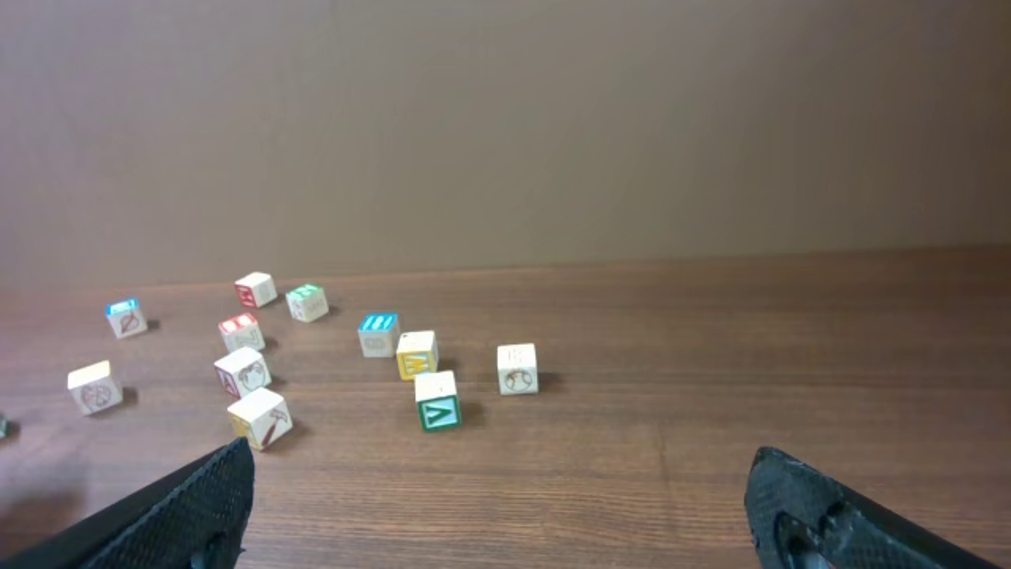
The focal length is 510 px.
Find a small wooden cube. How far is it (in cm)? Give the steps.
Pixel: (258, 413)
Edges: (235, 434), (284, 405)
Span in pixels = √((284 − 235)² + (434 − 405)²) = 57 px
Actual span ≈ 4.0 cm
Distance from the camera = focal length × actual span / span in pixels = 510 × 4.0 / 57 = 35.8 cm
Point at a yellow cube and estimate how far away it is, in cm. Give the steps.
Pixel: (416, 348)
Edges: (397, 357), (436, 353)
Span in pixels = √((436 − 397)² + (357 − 353)²) = 39 px
Actual span ≈ 3.4 cm
Distance from the camera = focal length × actual span / span in pixels = 510 × 3.4 / 39 = 44.5 cm
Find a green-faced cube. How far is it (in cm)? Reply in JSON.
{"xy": [307, 299], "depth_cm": 54.8}
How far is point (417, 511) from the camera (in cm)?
31.3
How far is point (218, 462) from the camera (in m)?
0.084
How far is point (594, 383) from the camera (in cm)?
41.0
